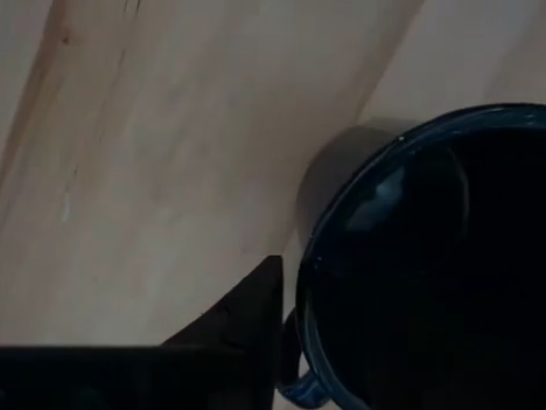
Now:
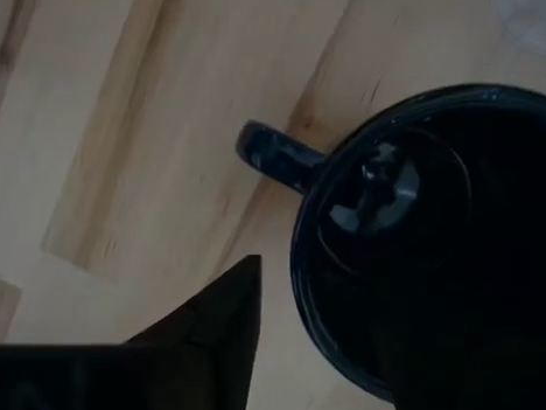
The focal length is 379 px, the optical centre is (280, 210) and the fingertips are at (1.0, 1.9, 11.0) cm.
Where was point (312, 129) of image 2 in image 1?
[71, 44]
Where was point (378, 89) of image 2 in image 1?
[142, 0]
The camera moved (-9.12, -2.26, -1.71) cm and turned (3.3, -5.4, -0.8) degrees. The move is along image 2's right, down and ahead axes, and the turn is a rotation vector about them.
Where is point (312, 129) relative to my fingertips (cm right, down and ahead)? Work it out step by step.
In image 1: (71, 44)
Lens distortion: small
Without the rotation = (71, 44) rotated by (-3.3, 5.4, 0.8) degrees = (121, 74)
Shift in x = 121 - 312 = -191 px
Pixels from centre = 121 - 280 = -159 px
Depth = (focal length * move right - pixels from centre * move ahead) / shift = (379 * (-9.12) - (-159) * (-1.71)) / (-191) = (-3456.48 - 271.89) / (-191) = -3728.37 / (-191) = 19.5 cm
Right of the camera = (x - centre x) * depth / focal length = (312 - 280) * 19.5 / 379 = 1.6 cm
Down from the camera = (y - centre y) * depth / focal length = (129 - 210) * 19.5 / 379 = -4.2 cm
Offset = (right, down, depth) - fingertips = (1.6, -4.2, 19.5) - (1.0, 1.9, 11.0) = (0.6, -6.1, 8.5) cm
Between the fingers? no
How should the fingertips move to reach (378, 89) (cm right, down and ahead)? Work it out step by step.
In image 1: (142, 0)
Lens distortion: small
Without the rotation = (142, 0) rotated by (-3.3, 5.4, 0.8) degrees = (187, 32)
Shift in x = 187 - 378 = -191 px
Pixels from centre = 187 - 280 = -93 px
Depth = (focal length * move right - pixels from centre * move ahead) / shift = (379 * (-9.12) - (-93) * (-1.71)) / (-191) = (-3456.48 - 159.03) / (-191) = -3615.51 / (-191) = 18.9 cm
Right of the camera = (x - centre x) * depth / focal length = (378 - 280) * 18.9 / 379 = 4.9 cm
Down from the camera = (y - centre y) * depth / focal length = (89 - 210) * 18.9 / 379 = -6.0 cm
Offset = (right, down, depth) - fingertips = (4.9, -6.0, 18.9) - (1.0, 1.9, 11.0) = (3.9, -7.9, 7.9) cm
Between the fingers? no
